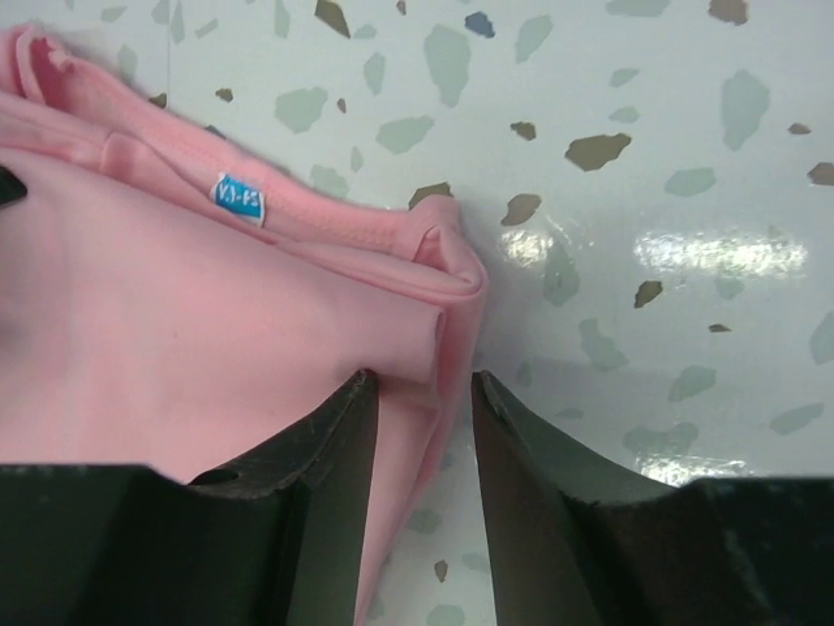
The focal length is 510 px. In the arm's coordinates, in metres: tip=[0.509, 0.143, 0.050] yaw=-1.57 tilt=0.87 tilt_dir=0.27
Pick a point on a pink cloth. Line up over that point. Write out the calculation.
Pink cloth: at (172, 329)
Where the gripper would land: (422, 382)
Error right in the picture ~ -0.085 m
Error up in the picture ~ 0.015 m
Picture right, in the arm's axes = (cos(yaw), sin(yaw)) = (cos(-1.57), sin(-1.57)) = (0.001, -1.000)
Picture up, in the arm's axes = (-sin(yaw), cos(yaw)) = (1.000, 0.001)
Move = error right * picture right + error up * picture up = -0.085 * (0.001, -1.000) + 0.015 * (1.000, 0.001) = (0.015, 0.085) m
Goal = tip + move = (0.509, 0.143) + (0.015, 0.085) = (0.524, 0.228) m
Length of the move = sqrt(0.015**2 + 0.085**2) = 0.086 m
Lined up already (within 0.02 m)? 0.086 >= 0.02, so no
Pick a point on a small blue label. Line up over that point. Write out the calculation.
Small blue label: at (232, 194)
Where the gripper would land: (422, 382)
Error right in the picture ~ -0.085 m
Error up in the picture ~ 0.065 m
Picture right, in the arm's axes = (cos(yaw), sin(yaw)) = (cos(-1.57), sin(-1.57)) = (0.001, -1.000)
Picture up, in the arm's axes = (-sin(yaw), cos(yaw)) = (1.000, 0.001)
Move = error right * picture right + error up * picture up = -0.085 * (0.001, -1.000) + 0.065 * (1.000, 0.001) = (0.065, 0.085) m
Goal = tip + move = (0.509, 0.143) + (0.065, 0.085) = (0.574, 0.228) m
Length of the move = sqrt(0.065**2 + 0.085**2) = 0.107 m
Lined up already (within 0.02 m)? 0.107 >= 0.02, so no
